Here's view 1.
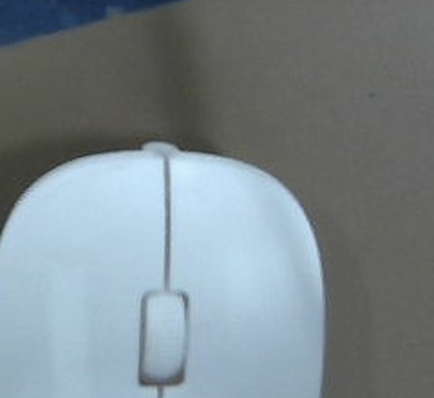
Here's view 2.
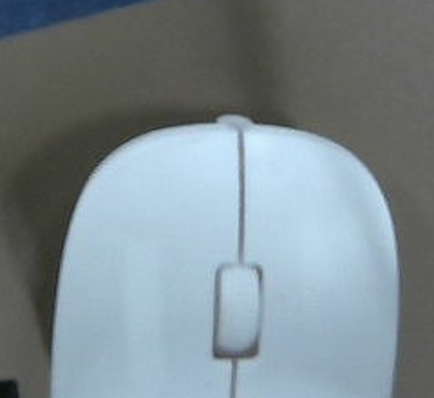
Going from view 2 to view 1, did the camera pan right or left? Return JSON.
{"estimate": "right"}

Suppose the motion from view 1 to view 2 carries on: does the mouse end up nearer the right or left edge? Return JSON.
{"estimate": "right"}

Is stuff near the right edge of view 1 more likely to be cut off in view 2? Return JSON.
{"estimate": "yes"}

